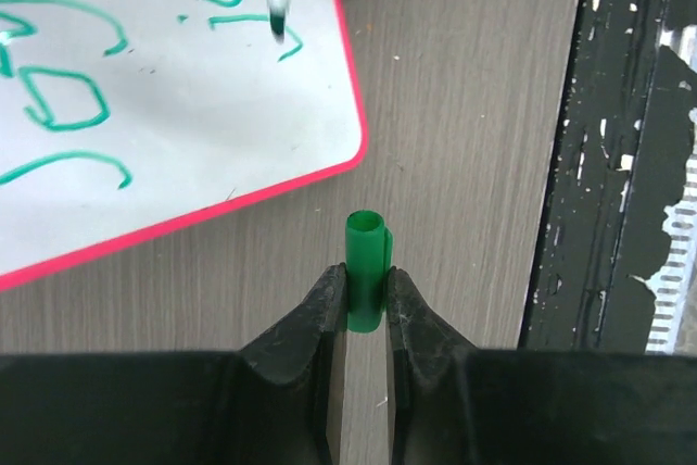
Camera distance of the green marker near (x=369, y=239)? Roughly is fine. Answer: Maybe 13 cm.
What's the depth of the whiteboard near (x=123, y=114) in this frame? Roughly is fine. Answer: Around 21 cm.
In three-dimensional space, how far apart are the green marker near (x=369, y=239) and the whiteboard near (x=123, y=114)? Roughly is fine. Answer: About 15 cm.
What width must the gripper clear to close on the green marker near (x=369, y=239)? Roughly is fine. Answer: Maybe 1 cm.
